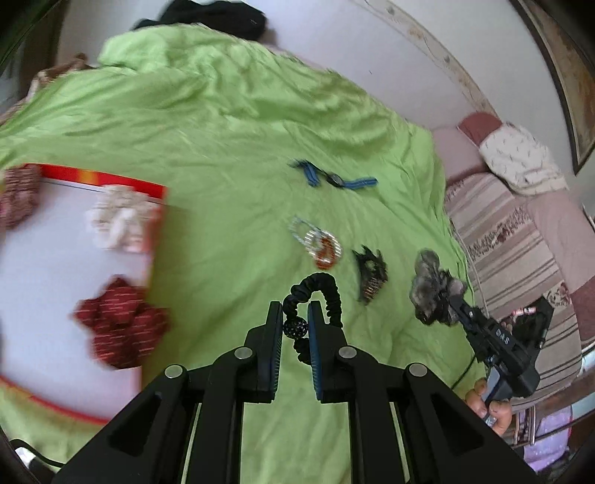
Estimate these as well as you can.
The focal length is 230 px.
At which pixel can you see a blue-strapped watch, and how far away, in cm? (335, 180), 49.9 centimeters
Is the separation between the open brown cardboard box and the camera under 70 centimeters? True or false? Open brown cardboard box not visible.
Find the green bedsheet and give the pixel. (223, 142)
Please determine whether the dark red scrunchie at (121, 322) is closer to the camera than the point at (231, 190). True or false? True.
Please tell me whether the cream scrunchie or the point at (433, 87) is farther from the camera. point at (433, 87)
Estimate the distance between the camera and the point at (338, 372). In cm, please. 7.1
